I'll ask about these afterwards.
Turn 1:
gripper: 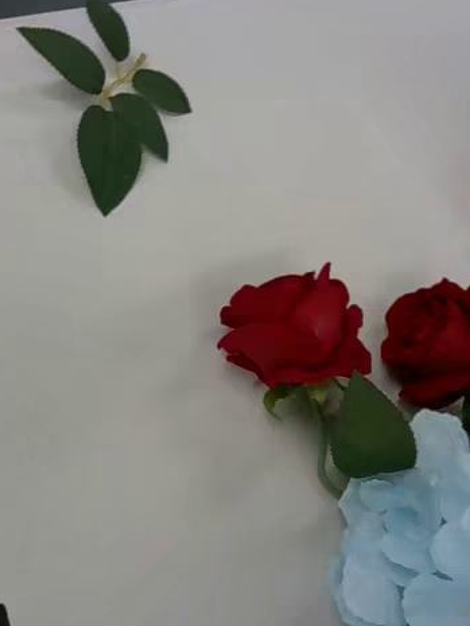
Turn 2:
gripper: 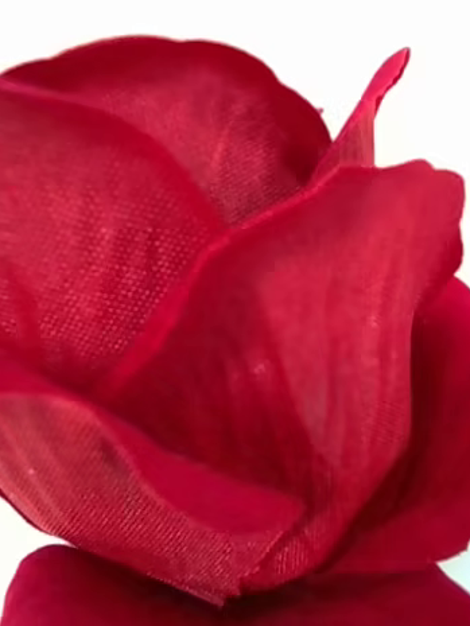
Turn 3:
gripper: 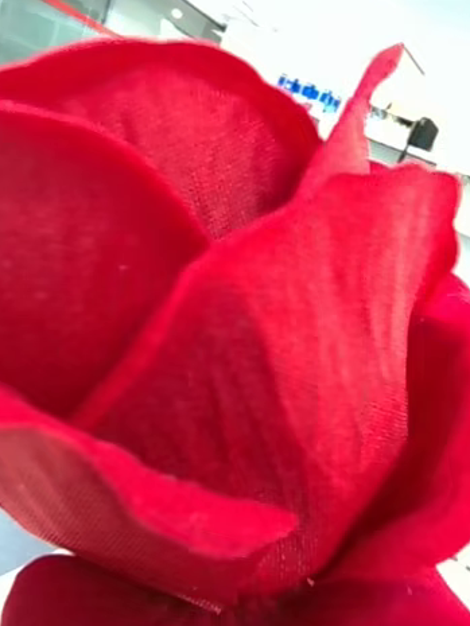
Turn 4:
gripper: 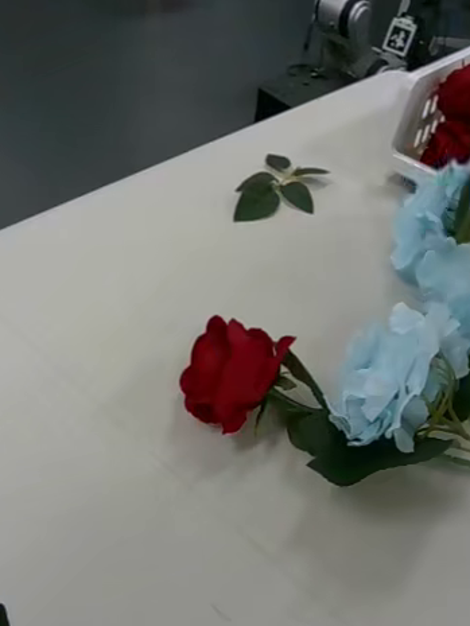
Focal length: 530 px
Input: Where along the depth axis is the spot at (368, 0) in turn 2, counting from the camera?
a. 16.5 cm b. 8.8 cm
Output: a
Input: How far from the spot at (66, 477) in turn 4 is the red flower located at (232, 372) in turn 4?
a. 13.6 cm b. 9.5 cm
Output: a
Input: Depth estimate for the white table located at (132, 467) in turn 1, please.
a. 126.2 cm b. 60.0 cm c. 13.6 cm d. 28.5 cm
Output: d
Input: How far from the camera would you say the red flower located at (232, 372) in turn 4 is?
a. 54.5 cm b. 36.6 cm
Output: b
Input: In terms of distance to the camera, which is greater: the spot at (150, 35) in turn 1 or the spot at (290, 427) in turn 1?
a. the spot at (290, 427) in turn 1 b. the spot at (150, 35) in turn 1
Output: b
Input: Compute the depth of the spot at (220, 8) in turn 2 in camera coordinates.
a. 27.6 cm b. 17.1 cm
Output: b
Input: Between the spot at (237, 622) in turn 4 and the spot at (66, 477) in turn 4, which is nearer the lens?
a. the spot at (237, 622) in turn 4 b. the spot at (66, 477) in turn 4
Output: a
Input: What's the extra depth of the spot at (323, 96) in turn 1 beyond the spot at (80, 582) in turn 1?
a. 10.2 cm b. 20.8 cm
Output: b
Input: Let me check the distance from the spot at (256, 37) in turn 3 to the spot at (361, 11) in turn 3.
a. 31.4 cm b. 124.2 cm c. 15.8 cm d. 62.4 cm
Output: b
